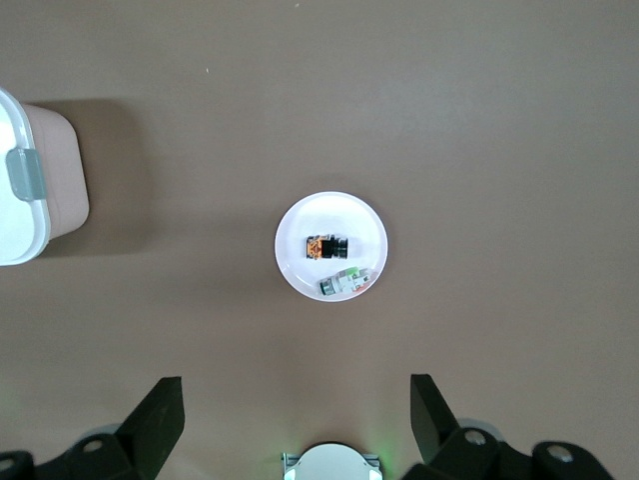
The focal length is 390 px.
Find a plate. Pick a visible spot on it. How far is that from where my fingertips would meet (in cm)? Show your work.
Where the fingertips would meet: at (296, 382), depth ≈ 16.4 cm
Plate: at (337, 214), depth ≈ 63.6 cm
Forward = object depth - fingertip depth = 63.6 - 16.4 = 47.2 cm
Right of the fingertips ≈ 3.8 cm
Down from the fingertips ≈ -10.4 cm
Straight-line distance = √(forward² + right² + down²) = √(47.2² + 3.8² + (-10.4)²) = 48.5 cm
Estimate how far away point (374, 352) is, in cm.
69.1
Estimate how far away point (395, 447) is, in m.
0.73
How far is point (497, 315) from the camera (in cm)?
66.3
